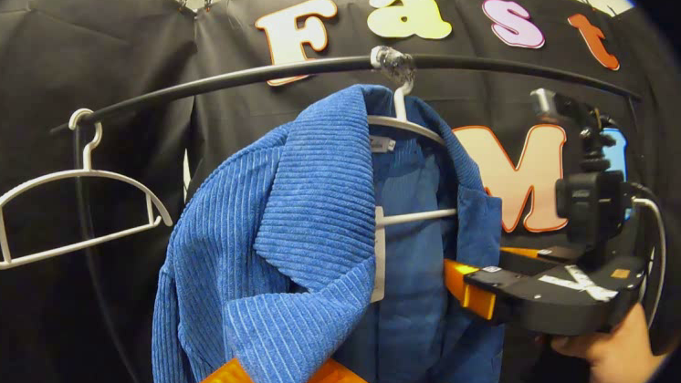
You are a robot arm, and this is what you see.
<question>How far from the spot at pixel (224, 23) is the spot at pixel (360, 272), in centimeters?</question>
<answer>Looks like 109.6 cm.</answer>
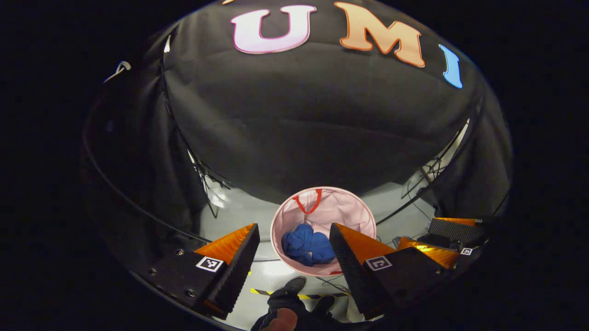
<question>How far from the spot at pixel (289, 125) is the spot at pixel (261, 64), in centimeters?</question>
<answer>Looks like 28.9 cm.</answer>
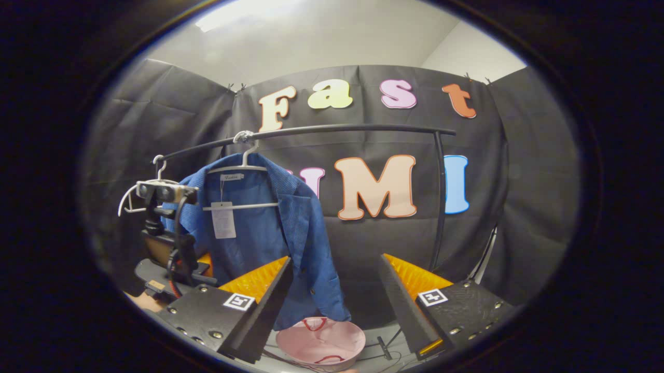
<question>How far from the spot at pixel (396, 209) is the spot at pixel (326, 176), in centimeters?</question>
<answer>Looks like 36.0 cm.</answer>
